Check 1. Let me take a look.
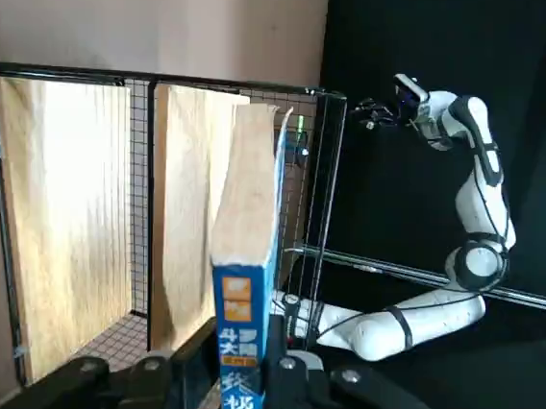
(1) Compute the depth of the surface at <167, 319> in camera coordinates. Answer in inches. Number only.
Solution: 10.8
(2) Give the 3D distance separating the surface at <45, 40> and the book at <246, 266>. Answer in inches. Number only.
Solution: 12.9
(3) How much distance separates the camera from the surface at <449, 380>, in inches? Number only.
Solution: 52.4
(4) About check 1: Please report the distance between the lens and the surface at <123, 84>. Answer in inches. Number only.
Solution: 15.7
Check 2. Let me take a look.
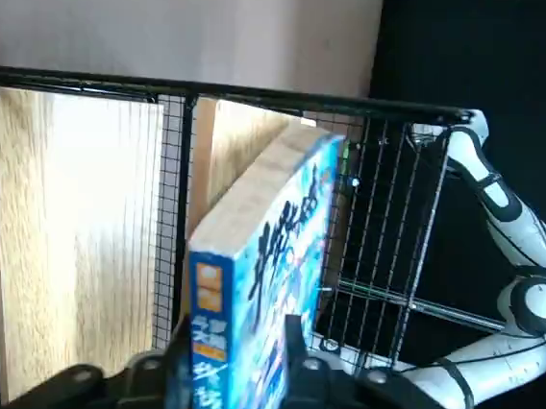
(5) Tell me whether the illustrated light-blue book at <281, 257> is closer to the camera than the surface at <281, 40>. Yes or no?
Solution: yes
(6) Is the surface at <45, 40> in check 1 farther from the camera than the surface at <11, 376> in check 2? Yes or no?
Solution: yes
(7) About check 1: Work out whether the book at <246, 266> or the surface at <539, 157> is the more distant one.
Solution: surface at <539, 157>
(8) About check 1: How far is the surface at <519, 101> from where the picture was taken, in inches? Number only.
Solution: 50.5
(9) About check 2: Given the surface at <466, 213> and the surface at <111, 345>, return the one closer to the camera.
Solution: surface at <111, 345>
